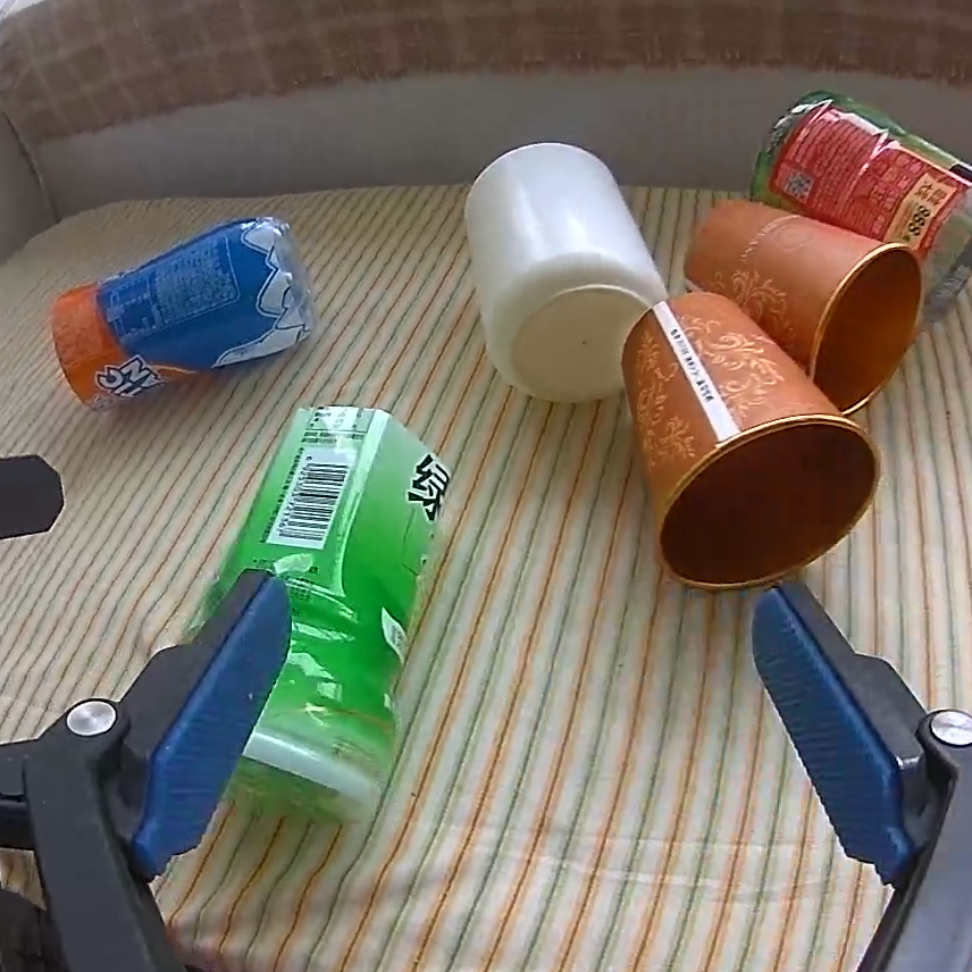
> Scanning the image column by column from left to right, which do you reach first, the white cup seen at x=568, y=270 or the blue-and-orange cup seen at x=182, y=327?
the blue-and-orange cup
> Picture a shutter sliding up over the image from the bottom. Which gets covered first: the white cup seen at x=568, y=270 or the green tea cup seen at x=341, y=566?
the green tea cup
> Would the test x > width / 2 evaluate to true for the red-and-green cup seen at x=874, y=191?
yes
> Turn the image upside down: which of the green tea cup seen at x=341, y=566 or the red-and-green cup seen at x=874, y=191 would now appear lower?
the red-and-green cup
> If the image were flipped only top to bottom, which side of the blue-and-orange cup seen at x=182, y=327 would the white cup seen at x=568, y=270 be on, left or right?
right
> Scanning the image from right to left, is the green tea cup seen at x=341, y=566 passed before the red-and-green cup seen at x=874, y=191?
no
